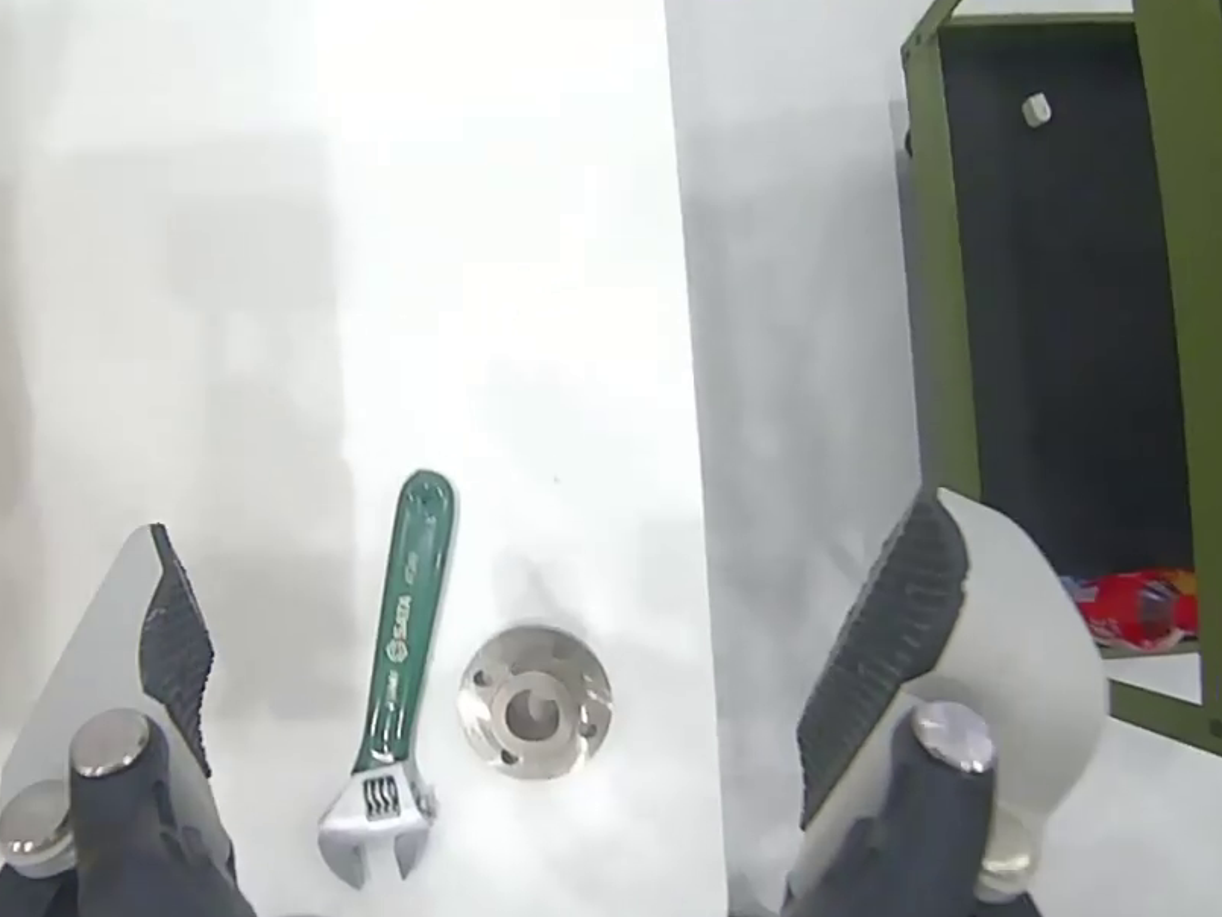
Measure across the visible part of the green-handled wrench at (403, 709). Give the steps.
True size ~ 15.4 cm
Edge pixels: (362, 885), (455, 495)
Apparent size = sqrt((455 - 362)**2 + (885 - 495)**2) = 401 px
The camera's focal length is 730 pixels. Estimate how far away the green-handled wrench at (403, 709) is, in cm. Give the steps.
Distance = focal length * true size / apparent size = 730 * 15.4 / 401 = 28.0 cm
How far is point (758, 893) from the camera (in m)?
0.868
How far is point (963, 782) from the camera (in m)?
0.071
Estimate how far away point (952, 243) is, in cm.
71.1
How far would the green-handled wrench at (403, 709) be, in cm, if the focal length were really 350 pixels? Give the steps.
Distance = focal length * true size / apparent size = 350 * 15.4 / 401 = 13.4 cm
